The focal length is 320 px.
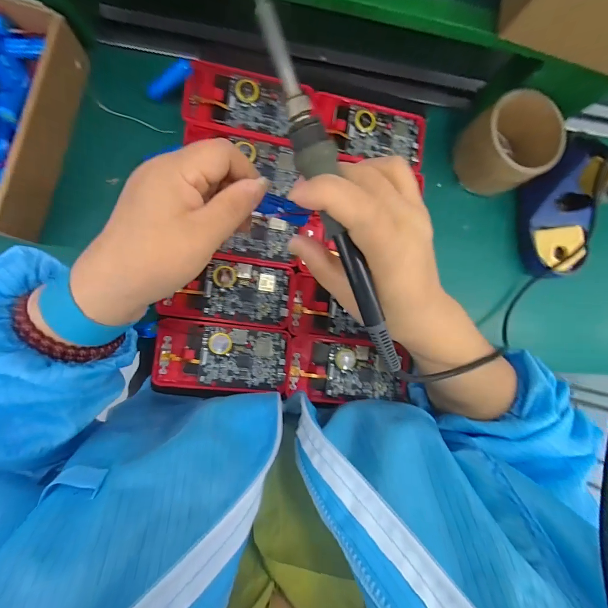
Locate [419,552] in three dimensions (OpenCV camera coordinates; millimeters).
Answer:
(56, 120, 154)

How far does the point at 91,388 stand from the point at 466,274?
0.39 meters

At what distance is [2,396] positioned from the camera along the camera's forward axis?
0.562 ft

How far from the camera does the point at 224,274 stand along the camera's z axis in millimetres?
307

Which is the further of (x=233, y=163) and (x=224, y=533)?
(x=233, y=163)

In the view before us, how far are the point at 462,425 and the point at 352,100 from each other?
1.095 feet

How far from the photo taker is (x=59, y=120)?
289 mm

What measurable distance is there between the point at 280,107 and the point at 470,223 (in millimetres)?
246

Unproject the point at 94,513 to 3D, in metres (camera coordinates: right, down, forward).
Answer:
(-0.111, 0.111, 0.169)

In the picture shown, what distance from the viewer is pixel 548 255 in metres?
0.36

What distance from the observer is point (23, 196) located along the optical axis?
0.889 ft

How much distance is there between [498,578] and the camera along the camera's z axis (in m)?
0.17

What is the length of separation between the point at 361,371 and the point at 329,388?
0.04 m

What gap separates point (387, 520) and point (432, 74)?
429 millimetres

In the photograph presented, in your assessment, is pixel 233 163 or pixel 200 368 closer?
pixel 233 163

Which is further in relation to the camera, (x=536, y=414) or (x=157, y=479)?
(x=536, y=414)

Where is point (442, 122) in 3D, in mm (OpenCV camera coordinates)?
(162, -212, 374)

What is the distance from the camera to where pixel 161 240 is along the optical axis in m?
0.17

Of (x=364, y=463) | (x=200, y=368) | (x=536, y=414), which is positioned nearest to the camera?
(x=364, y=463)

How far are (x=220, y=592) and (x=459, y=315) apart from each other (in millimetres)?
225

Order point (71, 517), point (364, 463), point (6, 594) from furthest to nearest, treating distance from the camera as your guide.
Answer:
1. point (364, 463)
2. point (71, 517)
3. point (6, 594)

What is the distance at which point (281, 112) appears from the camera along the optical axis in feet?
1.06

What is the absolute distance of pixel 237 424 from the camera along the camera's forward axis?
0.23 m
